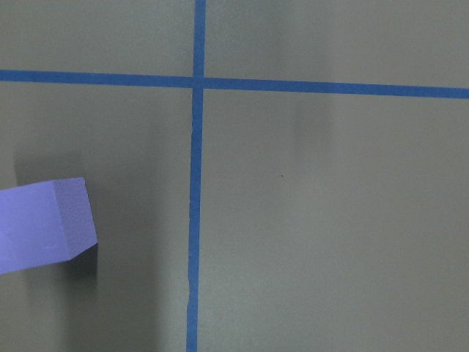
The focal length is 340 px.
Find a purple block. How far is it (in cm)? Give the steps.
Location: (45, 224)
Edge pixels: (34, 183), (50, 264)
Size in pixels = sqrt((50 - 34)**2 + (264 - 183)**2) = 83 px
Actual size ~ 6.1 cm
Distance = focal length * actual size / size in pixels = 340 * 6.1 / 83 = 25.0 cm
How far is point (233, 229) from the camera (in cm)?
31.8
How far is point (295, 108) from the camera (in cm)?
31.9
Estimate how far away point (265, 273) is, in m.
0.32
